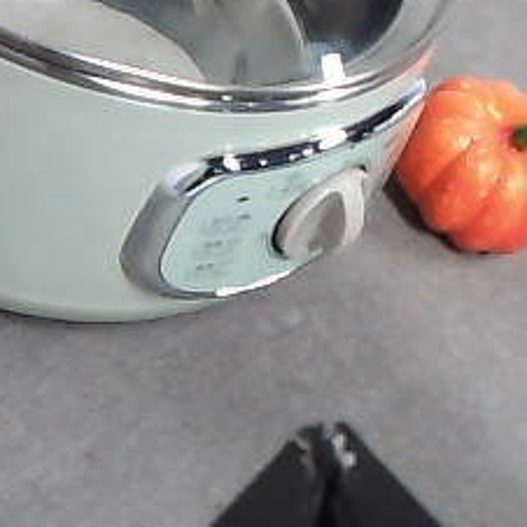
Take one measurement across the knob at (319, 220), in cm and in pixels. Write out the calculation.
True size ≈ 3.4 cm
Edges: (276, 242), (365, 197)
Size in the image = √((365 - 276)² + (242 - 197)²) = 100 px
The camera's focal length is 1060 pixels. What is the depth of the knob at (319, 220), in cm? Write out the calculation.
Depth = focal length · true size / size in the image = 1060 · 3.4 / 100 = 36.0 cm
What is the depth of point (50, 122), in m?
0.292
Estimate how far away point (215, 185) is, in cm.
30.8
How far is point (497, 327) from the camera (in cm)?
47.0
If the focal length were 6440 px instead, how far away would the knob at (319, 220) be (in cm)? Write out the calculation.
Depth = focal length · true size / size in the image = 6440 · 3.4 / 100 = 219.0 cm
